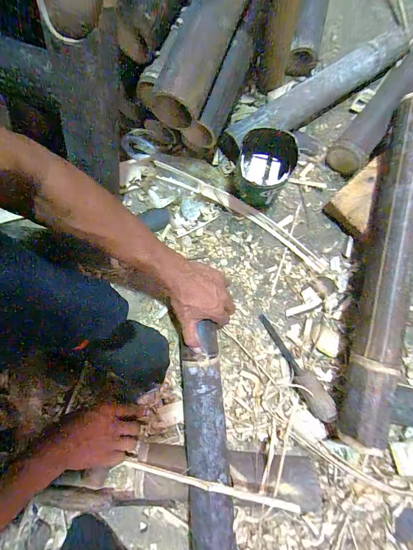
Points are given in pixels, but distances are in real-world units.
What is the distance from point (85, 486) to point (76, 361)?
0.243 metres

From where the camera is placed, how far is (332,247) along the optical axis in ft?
1.816

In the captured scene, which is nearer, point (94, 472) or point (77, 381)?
point (77, 381)

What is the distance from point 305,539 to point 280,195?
0.630 meters

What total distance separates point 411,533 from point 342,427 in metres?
0.255

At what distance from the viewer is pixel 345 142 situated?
0.571 m

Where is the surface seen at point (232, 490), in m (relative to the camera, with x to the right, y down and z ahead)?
(0.038, 0.312, 0.395)

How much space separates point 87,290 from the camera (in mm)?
410

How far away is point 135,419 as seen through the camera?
0.468m

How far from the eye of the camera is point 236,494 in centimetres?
39.0

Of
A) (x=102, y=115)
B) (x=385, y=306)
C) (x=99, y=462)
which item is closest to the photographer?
(x=99, y=462)

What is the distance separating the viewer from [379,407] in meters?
0.417

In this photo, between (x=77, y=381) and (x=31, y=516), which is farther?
(x=31, y=516)

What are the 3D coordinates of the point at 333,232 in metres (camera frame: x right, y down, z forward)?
(0.247, -0.082, 0.554)

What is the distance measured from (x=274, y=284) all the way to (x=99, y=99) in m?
0.451

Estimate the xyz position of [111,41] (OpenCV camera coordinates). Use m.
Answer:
(-0.124, -0.302, 0.366)

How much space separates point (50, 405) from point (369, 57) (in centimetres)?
78.8

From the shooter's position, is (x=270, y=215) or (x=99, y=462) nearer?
(x=99, y=462)

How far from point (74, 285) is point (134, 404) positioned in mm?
240

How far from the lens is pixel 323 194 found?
1.850ft

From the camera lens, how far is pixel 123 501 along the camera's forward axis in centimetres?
46.8

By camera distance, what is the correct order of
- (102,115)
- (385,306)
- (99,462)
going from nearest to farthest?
(99,462)
(385,306)
(102,115)

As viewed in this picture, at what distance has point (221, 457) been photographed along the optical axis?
422mm
